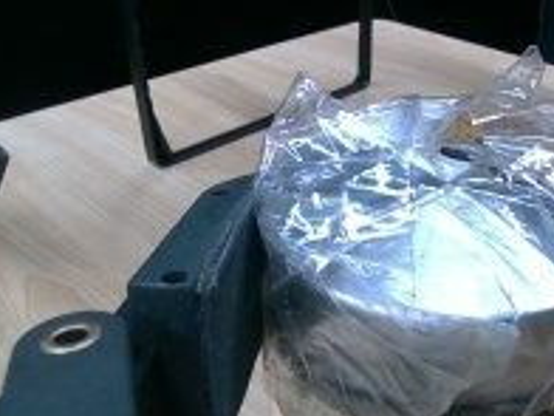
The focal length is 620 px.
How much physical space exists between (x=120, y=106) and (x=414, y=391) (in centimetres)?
46.5

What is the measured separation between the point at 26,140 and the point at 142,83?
0.404 feet

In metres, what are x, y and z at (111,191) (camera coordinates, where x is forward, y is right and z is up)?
(0.386, -0.095, 0.011)

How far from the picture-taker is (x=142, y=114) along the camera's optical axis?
0.383 metres

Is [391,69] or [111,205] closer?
[111,205]

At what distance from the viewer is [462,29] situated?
144.0 cm

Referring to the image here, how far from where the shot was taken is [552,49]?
140.1cm

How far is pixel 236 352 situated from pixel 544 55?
153.7 centimetres

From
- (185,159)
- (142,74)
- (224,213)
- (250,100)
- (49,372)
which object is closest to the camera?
(49,372)

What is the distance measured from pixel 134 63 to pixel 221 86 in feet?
0.526

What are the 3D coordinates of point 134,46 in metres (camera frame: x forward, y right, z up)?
(0.362, -0.079, 0.091)

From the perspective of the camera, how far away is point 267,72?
1.783ft

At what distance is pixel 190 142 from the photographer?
433 millimetres

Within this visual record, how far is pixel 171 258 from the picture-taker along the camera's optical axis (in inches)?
2.94

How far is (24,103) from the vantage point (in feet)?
4.293

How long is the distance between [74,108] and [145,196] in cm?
15.2

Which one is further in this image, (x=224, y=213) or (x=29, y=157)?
(x=29, y=157)

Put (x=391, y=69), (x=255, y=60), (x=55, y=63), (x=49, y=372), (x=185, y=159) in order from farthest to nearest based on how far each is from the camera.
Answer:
(x=55, y=63) > (x=255, y=60) > (x=391, y=69) > (x=185, y=159) > (x=49, y=372)

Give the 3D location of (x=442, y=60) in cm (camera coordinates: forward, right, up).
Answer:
(55.1, 15.4, 13.7)

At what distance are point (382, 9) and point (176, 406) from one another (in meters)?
1.591

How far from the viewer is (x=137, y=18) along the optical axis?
35.4cm

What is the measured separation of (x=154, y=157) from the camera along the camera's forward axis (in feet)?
1.318
